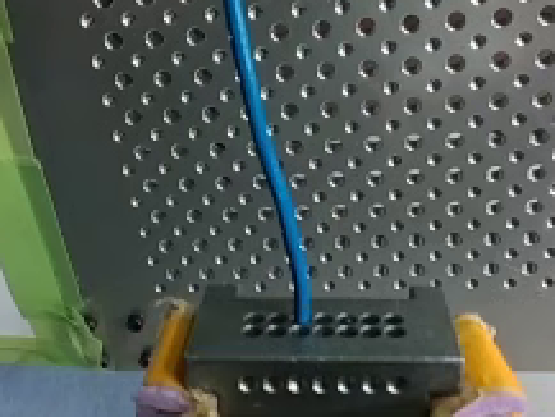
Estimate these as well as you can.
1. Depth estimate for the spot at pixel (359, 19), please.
349 mm.
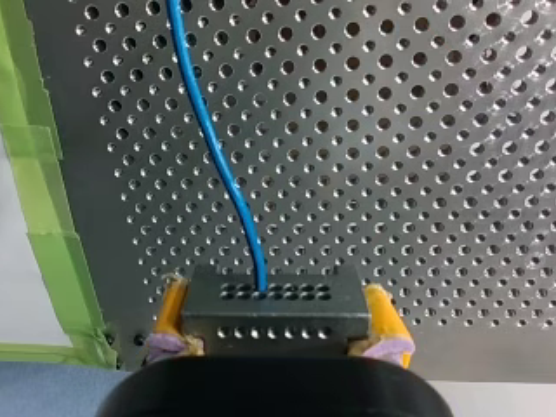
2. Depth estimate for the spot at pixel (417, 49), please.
319 mm.
